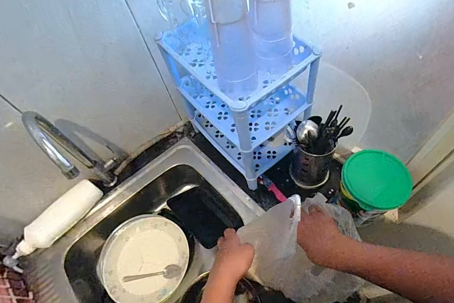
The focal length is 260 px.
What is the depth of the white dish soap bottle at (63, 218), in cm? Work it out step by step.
Edge pixels: (12, 257), (96, 186)
Real size ≈ 28.5 cm
Size in pixels = √((96 - 12)² + (257 - 186)²) = 110 px
Depth = focal length × real size / size in pixels = 260 × 28.5 / 110 = 67.4 cm
